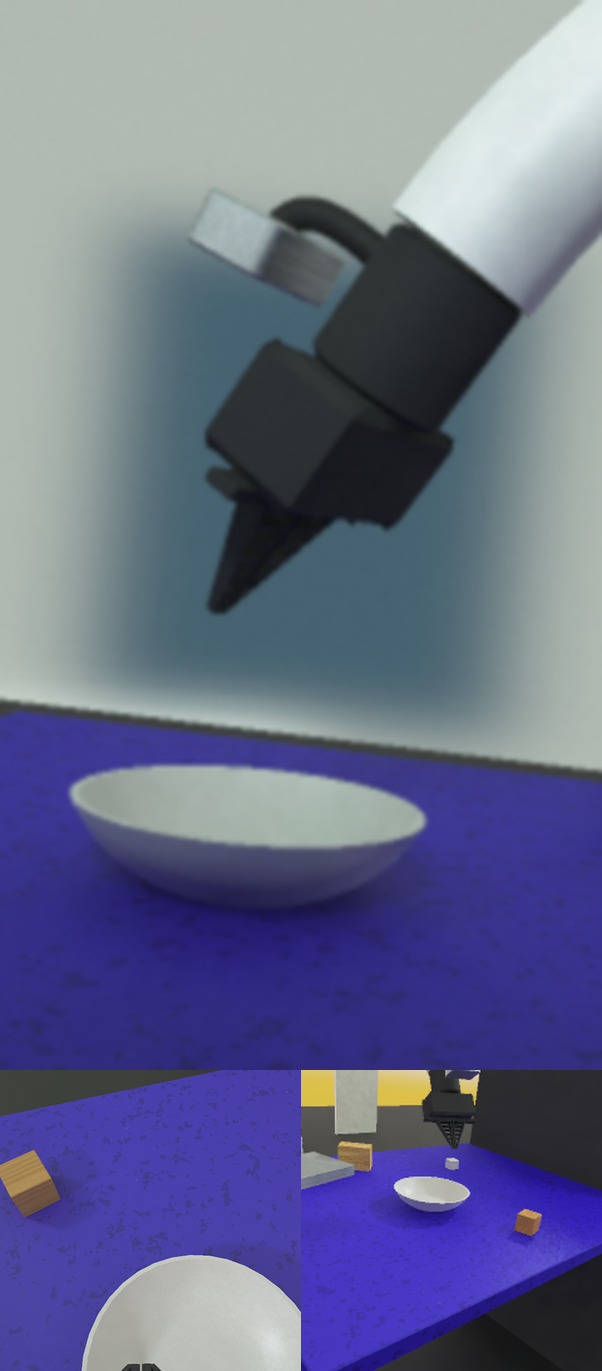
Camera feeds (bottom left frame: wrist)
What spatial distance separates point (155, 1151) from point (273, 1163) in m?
0.117

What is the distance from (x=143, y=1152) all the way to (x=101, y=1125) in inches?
2.23

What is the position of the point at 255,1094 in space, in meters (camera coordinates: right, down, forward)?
(0.118, -0.142, 0.362)

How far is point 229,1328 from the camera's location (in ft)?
0.797

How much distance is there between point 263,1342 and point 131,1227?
0.137 meters

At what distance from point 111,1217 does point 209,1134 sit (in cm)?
13.8

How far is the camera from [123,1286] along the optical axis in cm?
22.2

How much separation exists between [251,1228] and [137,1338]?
0.137 metres

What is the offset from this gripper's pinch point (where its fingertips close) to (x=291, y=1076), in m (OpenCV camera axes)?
(0.169, -0.226, 0.254)

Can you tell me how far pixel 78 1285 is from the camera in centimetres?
25.8

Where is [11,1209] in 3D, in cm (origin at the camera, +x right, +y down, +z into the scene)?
(-12.6, -1.0, 28.6)

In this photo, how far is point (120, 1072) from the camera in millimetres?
1282

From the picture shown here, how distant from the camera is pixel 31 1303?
250 millimetres

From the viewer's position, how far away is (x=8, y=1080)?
1.243m

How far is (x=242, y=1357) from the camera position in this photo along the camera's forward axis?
234 mm

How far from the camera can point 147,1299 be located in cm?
23.8

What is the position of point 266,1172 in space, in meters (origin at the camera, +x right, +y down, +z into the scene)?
(0.113, -0.047, 0.314)

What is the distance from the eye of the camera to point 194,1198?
298 millimetres

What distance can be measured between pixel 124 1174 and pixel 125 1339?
15.2 centimetres
